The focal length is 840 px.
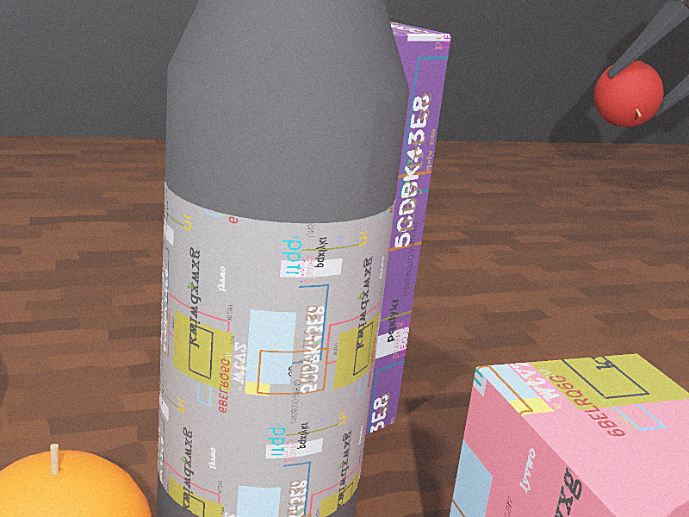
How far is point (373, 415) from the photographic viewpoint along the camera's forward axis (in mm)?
414

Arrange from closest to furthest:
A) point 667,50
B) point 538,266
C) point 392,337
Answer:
point 392,337 < point 538,266 < point 667,50

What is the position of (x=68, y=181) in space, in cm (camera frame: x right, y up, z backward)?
(-24.4, 6.8, -74.3)

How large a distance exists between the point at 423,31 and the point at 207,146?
15.0 cm

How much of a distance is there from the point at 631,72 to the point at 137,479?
2.082 feet

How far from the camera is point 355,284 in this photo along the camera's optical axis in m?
0.26

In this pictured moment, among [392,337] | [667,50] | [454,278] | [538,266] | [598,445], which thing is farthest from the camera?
[667,50]

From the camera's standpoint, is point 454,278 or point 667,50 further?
point 667,50

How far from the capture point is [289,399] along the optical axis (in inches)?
10.50

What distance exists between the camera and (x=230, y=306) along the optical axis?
0.838ft

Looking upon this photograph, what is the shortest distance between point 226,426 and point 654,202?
712mm

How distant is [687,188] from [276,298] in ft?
2.66

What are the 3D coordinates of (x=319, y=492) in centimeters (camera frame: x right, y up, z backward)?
(-0.8, -8.0, -28.7)

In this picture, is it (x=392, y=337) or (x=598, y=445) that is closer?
(x=598, y=445)

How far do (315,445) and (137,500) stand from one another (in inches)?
2.45

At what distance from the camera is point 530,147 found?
1.06 m

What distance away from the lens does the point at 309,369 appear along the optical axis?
265 mm

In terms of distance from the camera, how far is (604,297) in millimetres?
616

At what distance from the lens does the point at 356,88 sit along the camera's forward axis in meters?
0.24

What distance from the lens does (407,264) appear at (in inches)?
15.42

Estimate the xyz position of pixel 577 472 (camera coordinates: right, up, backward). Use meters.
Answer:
(0.065, -0.059, -0.233)

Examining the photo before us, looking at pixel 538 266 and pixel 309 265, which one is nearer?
pixel 309 265

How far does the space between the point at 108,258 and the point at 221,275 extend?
36.2 cm
